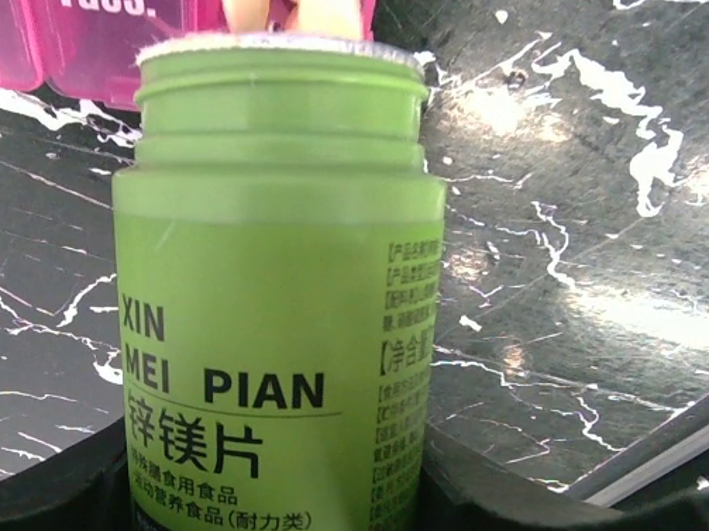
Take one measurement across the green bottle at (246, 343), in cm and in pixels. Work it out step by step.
Actual size ≈ 4.4 cm
Endpoints: (123, 343), (432, 343)
Size in pixels = 432 - 123 = 309 px
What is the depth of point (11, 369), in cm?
20.6
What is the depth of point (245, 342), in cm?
6.6
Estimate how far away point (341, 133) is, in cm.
6.5
